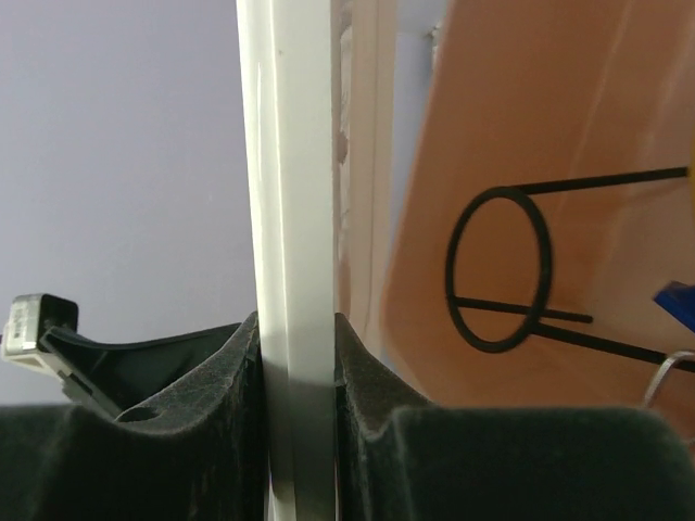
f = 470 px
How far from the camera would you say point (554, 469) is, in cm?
Roughly 3.2 cm from the viewpoint.
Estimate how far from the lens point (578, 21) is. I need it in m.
The depth is 0.275 m.
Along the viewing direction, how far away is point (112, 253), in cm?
Roughly 53.3 cm from the viewpoint.
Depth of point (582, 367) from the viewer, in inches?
Point (582, 367) sits about 12.1 in away.
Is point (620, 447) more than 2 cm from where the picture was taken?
Yes.
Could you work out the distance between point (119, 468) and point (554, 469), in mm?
Just about 29 mm.
